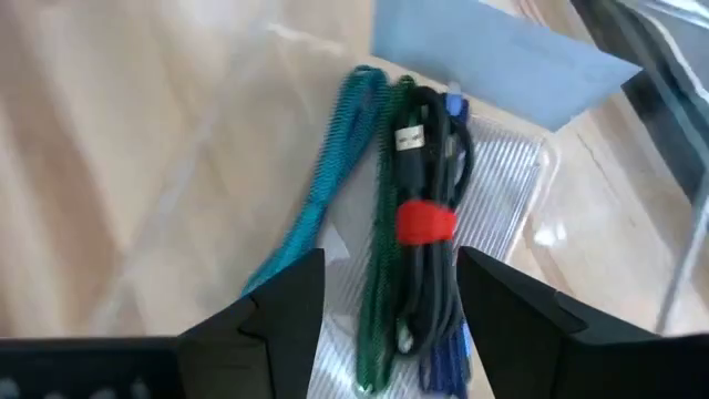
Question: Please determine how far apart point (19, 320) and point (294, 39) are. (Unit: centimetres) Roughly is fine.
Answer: About 22 cm, straight-line.

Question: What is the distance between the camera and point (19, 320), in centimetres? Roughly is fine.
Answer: Approximately 20 cm.

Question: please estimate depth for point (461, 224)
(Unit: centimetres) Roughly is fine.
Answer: Approximately 19 cm.

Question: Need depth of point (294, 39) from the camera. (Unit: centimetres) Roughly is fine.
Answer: 21 cm from the camera.

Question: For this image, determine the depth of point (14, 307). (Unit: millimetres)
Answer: That's 200 mm.

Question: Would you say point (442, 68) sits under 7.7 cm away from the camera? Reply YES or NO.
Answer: NO

